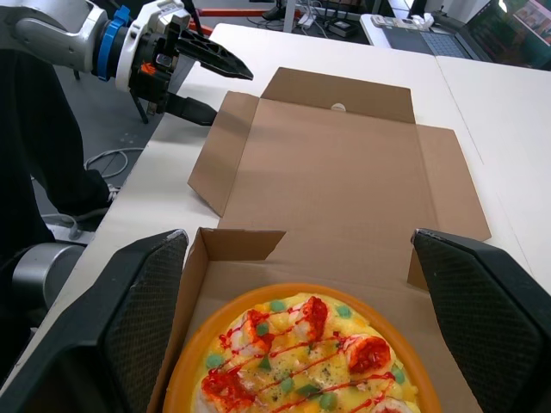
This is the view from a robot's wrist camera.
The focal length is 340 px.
Of the spot at (300,302) and the spot at (455,172), which sits deeper in the scene?
Answer: I'd go with the spot at (455,172).
How far does the camera sit from the spot at (88,216)?
Answer: The spot at (88,216) sits about 102.2 cm away.
Measure the spot at (311,133) to the spot at (88,216), straight line.
Answer: About 87.8 cm apart.
I need the actual distance from the spot at (455,172) to the spot at (171,311), not the on-screen one.
Answer: Best guess: 38.8 cm.
From the camera's point of view, is the spot at (311,133) more than 92 cm away?
Answer: No.
